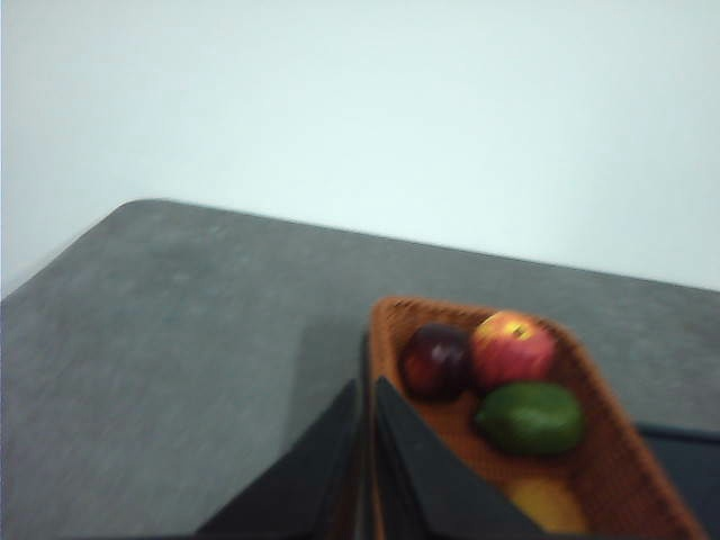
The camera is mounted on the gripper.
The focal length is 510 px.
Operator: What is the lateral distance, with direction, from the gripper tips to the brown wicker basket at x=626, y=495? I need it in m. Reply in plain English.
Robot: Roughly 0.174m to the right.
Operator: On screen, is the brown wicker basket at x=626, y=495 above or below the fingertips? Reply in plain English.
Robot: The brown wicker basket at x=626, y=495 appears below the fingertips in the image.
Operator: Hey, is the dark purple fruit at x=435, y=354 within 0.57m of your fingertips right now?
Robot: Yes
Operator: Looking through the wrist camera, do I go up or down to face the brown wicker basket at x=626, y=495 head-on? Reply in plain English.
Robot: Camera frame says down.
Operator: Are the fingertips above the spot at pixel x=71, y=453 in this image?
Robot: Yes.
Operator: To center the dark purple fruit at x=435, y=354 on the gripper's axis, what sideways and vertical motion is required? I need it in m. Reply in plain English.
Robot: It's 0.054m to the right and 0.140m down in the gripper's frame.
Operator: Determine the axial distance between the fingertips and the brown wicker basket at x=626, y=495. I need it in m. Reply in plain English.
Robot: Close to 0.169m.
